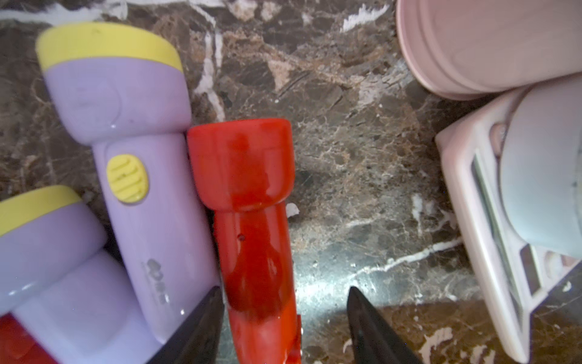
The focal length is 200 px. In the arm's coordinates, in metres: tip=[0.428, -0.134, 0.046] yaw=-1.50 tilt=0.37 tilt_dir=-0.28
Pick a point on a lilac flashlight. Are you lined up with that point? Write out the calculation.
Lilac flashlight: at (138, 158)
Spot straight below the gripper: (285, 296)
Error right in the picture ≈ -0.056 m
Error up in the picture ≈ 0.061 m
Picture right, in the arm's axes = (cos(yaw), sin(yaw)) = (cos(-1.50), sin(-1.50)) = (0.071, -0.997)
Picture up, in the arm's axes = (-sin(yaw), cos(yaw)) = (0.997, 0.071)
Move = error right × picture right + error up × picture up = -0.056 × (0.071, -0.997) + 0.061 × (0.997, 0.071) = (0.057, 0.060) m
Goal = tip + move = (0.428, -0.134) + (0.057, 0.060) = (0.485, -0.074) m
Length of the move = √(0.057² + 0.060²) = 0.083 m
Lined up (within 0.02 m)? 0.083 ≥ 0.02, so no
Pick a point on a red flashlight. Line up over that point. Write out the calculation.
Red flashlight: at (251, 189)
Spot straight below the gripper: (285, 296)
Error right in the picture ≈ -0.015 m
Error up in the picture ≈ 0.049 m
Picture right, in the arm's axes = (cos(yaw), sin(yaw)) = (cos(-1.50), sin(-1.50)) = (0.071, -0.997)
Picture up, in the arm's axes = (-sin(yaw), cos(yaw)) = (0.997, 0.071)
Move = error right × picture right + error up × picture up = -0.015 × (0.071, -0.997) + 0.049 × (0.997, 0.071) = (0.048, 0.018) m
Goal = tip + move = (0.428, -0.134) + (0.048, 0.018) = (0.476, -0.116) m
Length of the move = √(0.048² + 0.018²) = 0.051 m
Lined up before moving (within 0.02 m)? 0.051 ≥ 0.02, so no
